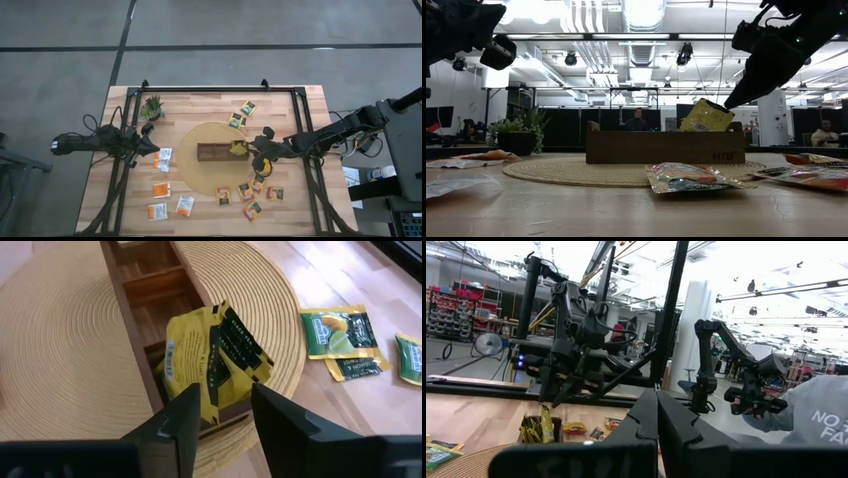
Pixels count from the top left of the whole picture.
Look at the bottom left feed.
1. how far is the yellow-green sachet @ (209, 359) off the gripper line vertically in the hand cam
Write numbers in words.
up twelve millimetres
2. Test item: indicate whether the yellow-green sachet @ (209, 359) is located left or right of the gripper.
left
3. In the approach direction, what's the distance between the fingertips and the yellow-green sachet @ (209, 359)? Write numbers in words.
eighteen millimetres
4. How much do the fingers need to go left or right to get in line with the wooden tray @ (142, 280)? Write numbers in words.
left seventy-nine millimetres
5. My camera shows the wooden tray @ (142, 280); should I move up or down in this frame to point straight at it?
up
